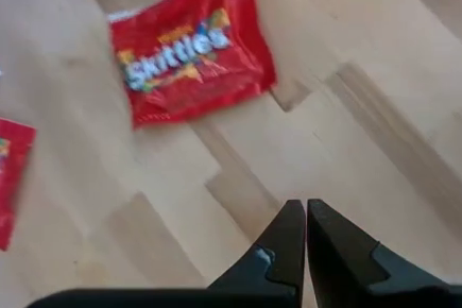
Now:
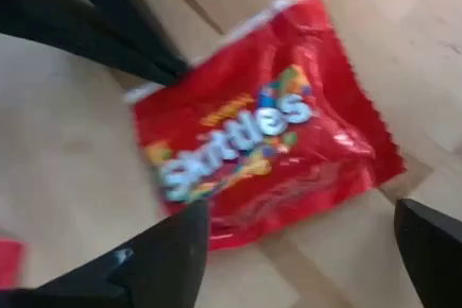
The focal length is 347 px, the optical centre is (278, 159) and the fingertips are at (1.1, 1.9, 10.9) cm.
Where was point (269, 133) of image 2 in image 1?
[200, 52]
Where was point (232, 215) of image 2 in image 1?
[170, 102]
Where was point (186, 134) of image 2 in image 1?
[146, 46]
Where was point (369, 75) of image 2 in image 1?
[269, 23]
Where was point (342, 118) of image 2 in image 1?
[247, 48]
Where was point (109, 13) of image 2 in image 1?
out of view
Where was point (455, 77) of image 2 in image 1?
[329, 33]
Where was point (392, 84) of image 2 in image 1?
[284, 30]
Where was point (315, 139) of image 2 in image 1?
[229, 59]
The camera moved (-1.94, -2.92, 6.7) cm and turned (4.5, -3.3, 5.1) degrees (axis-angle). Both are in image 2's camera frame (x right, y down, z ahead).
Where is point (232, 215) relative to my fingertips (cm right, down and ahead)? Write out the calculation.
Same point in image 1: (170, 102)
Lens distortion: small
Corrected for the turn = (170, 102) rotated by (-4.5, 3.3, -5.1) degrees = (189, 139)
Parallax in y = 139 - 215 = -76 px
Pixels from centre = 139 - 159 = -20 px
Depth = (focal length · move down - pixels from centre · move ahead) / parallax = (347 · (-2.92) - (-20) · 6.7) / (-76) = (-1013.24 - (-134)) / (-76) = -879.24 / (-76) = 11.6 cm
Right of the camera = (x - centre x) · depth / focal length = (232 - 278) · 11.6 / 347 = -1.5 cm
Down from the camera = (y - centre y) · depth / focal length = (215 - 159) · 11.6 / 347 = 1.9 cm
From the fingertips = (right, down, depth) - fingertips = (-1.5, 1.9, 11.6) - (1.1, 1.9, 10.9) = (-2.6, 0.0, 0.7) cm
Between the fingers? maybe
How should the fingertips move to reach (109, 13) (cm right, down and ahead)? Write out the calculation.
Same point in image 1: out of view, so can't triangulate
Estimated depth ≈ 11.8 cm
Right of the camera = (x - centre x) · depth / focal length = (109 - 278) · 11.8 / 347 = -5.7 cm
Down from the camera = (y - centre y) · depth / focal length = (13 - 159) · 11.8 / 347 = -5.0 cm
From the fingertips = (right, down, depth) - fingertips = (-5.7, -5.0, 11.8) - (1.1, 1.9, 10.9) = (-6.8, -6.9, 0.9) cm
Between the fingers? no
